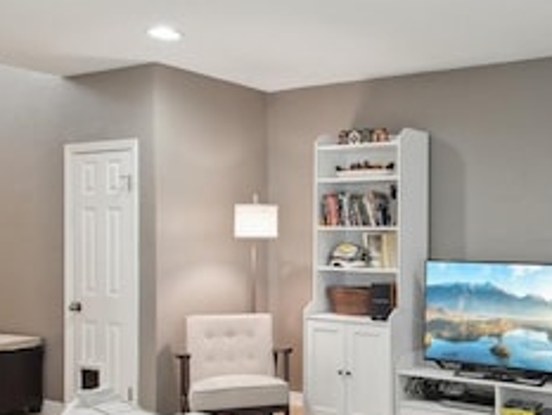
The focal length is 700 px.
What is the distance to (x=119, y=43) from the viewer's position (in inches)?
189

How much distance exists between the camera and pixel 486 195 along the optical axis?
15.6 ft

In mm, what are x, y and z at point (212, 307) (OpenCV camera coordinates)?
(-443, 762, 5487)

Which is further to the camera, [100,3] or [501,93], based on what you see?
[501,93]

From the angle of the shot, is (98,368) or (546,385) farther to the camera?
(98,368)

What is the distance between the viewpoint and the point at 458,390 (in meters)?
4.61

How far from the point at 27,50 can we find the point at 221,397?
2.55 meters

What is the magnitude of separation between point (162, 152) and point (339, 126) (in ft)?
4.42

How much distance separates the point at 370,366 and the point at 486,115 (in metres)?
1.93

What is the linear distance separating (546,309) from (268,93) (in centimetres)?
300

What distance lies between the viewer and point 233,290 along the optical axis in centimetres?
565

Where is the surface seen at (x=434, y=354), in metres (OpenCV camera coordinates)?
(1.08, 1.00, 4.63)

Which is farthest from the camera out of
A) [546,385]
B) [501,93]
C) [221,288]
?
[221,288]

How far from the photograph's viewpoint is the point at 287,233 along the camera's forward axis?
585cm

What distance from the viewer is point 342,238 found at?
5.47 m

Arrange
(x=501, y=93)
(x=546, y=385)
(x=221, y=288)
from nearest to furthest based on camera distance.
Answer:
(x=546, y=385) → (x=501, y=93) → (x=221, y=288)

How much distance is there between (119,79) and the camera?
5.52 meters

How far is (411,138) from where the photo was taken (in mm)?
4908

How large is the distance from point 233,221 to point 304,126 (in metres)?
0.95

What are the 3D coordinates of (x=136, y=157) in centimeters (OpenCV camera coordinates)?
(-92, -33, 532)

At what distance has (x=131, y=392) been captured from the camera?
522 cm

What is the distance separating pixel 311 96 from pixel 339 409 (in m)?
2.47

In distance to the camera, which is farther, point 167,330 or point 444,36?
point 167,330
